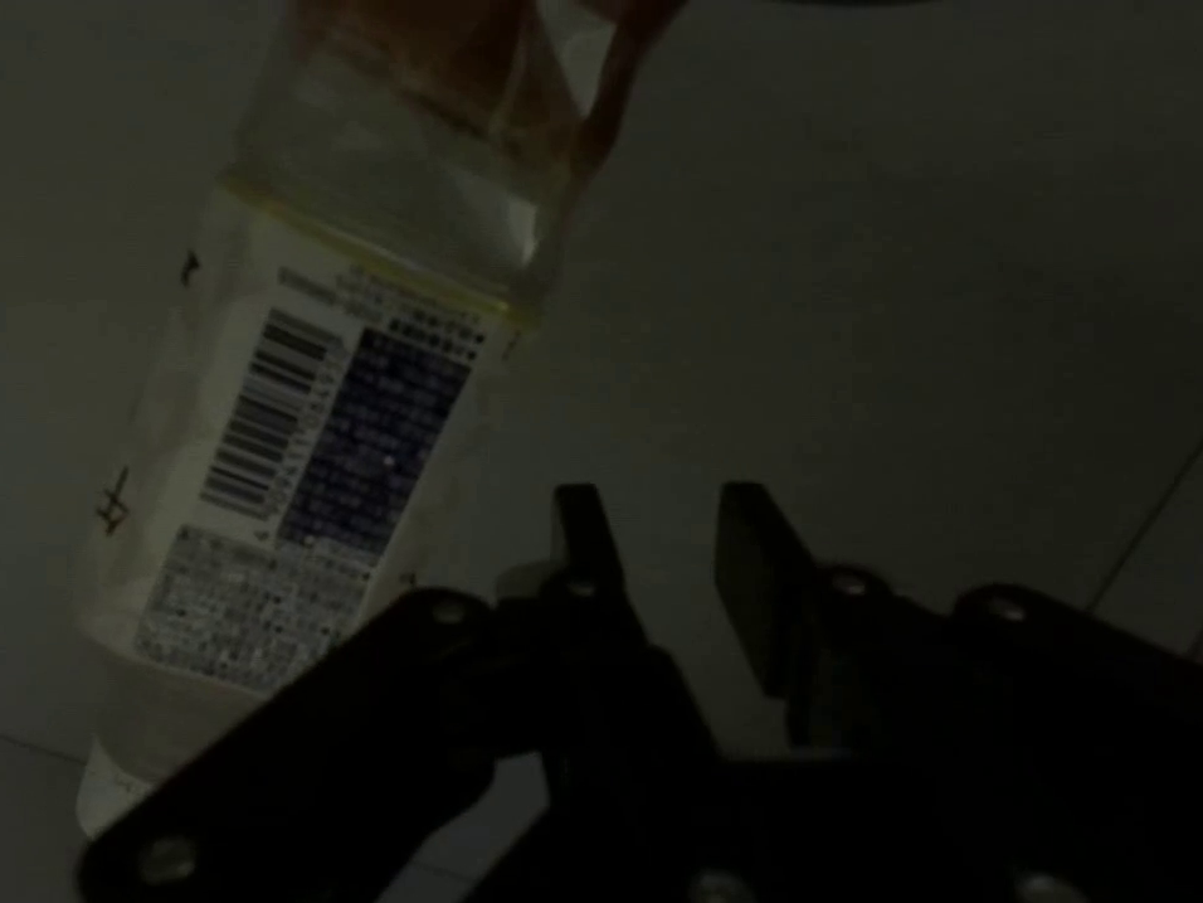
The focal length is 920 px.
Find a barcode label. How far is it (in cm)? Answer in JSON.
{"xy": [279, 404], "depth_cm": 15.2}
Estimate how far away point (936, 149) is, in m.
0.305
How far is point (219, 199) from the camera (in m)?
0.145
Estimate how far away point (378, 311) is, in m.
0.150
